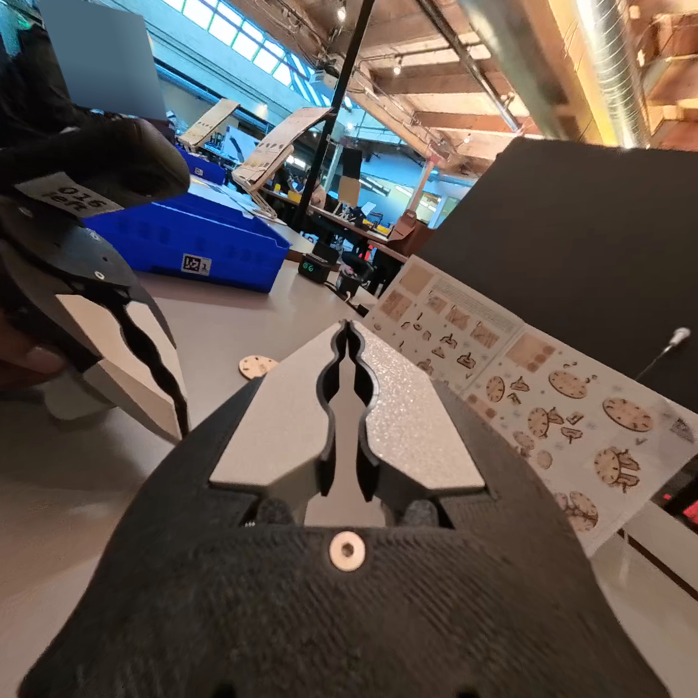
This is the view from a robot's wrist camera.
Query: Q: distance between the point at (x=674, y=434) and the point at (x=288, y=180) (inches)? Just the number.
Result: 201.4
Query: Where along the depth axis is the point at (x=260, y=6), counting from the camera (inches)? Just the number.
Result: 174.9
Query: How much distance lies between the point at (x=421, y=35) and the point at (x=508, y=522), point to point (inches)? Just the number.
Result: 221.9
